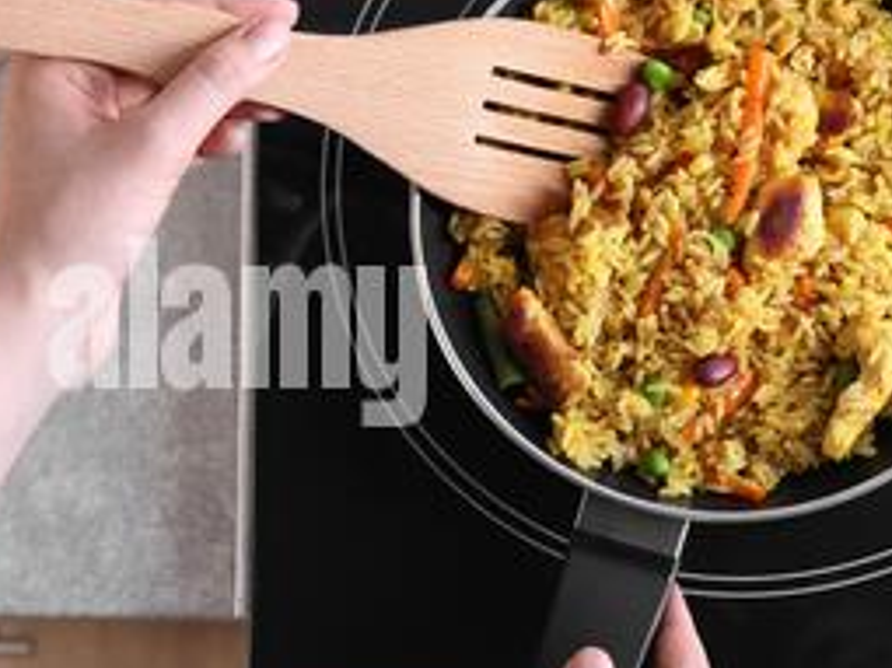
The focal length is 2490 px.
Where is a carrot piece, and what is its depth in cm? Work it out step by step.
Pixel: (750, 131)
Edges: (732, 222), (764, 47)
Apparent span = sqrt((764 - 732)^2 + (222 - 47)^2) = 178 px
Actual span ≈ 6.5 cm
Depth = focal length * actual span / apparent span = 2490 * 6.5 / 178 = 90.9 cm
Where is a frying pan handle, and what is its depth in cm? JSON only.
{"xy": [592, 617], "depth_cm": 90.2}
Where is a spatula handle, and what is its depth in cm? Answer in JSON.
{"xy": [22, 8], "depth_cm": 89.0}
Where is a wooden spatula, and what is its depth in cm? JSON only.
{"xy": [348, 85], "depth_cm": 92.2}
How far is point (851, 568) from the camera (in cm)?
99.0
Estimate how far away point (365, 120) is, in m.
0.925
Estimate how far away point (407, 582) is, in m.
1.001
